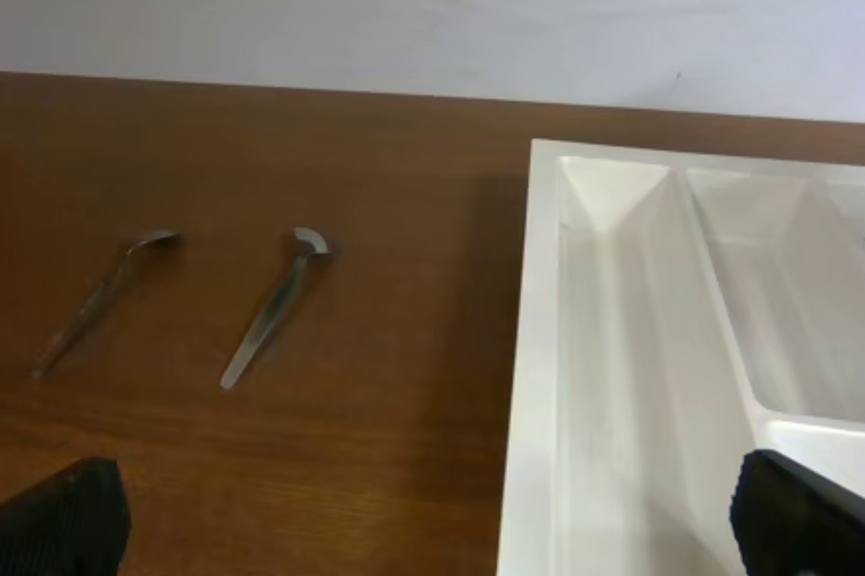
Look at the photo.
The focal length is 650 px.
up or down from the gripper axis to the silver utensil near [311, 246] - down
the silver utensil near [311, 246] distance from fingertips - 33.0 cm
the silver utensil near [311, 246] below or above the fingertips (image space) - above
